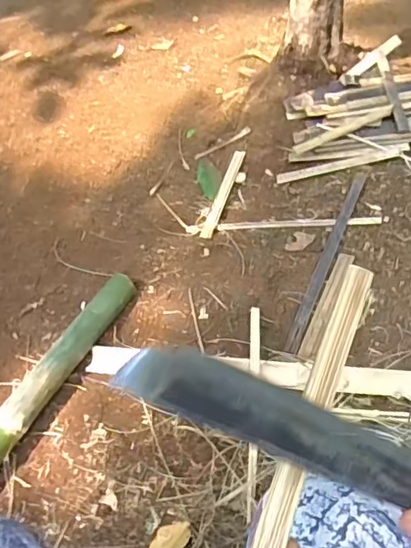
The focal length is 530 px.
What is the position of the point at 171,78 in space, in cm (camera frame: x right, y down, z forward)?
(-9.2, -53.4, 152.6)

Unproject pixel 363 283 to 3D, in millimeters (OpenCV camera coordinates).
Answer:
(98, 6, 327)

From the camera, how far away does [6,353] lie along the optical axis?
102.2 centimetres

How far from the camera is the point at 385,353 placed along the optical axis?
0.902m

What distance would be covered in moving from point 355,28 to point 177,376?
1.578 m

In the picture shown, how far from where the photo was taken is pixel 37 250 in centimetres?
117.9

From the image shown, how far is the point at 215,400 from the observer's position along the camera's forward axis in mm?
250

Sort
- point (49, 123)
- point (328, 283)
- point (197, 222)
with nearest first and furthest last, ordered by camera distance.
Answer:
point (328, 283), point (197, 222), point (49, 123)

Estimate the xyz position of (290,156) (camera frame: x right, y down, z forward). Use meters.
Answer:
(0.186, -0.251, 1.171)

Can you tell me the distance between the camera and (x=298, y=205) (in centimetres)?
111.1

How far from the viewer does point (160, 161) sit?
129.4cm

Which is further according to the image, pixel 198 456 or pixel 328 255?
pixel 328 255

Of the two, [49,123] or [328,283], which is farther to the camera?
[49,123]

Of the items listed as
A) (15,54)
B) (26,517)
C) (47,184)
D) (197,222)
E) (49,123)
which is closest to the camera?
(26,517)

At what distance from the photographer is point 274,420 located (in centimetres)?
25.9

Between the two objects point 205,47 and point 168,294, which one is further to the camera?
point 205,47

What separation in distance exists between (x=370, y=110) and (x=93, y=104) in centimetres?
76.6

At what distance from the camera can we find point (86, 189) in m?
1.283

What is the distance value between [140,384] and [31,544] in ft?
0.745

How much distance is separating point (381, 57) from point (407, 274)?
552 millimetres

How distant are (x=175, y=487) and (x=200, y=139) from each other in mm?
816

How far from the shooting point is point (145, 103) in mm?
1460

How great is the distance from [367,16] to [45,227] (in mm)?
1119
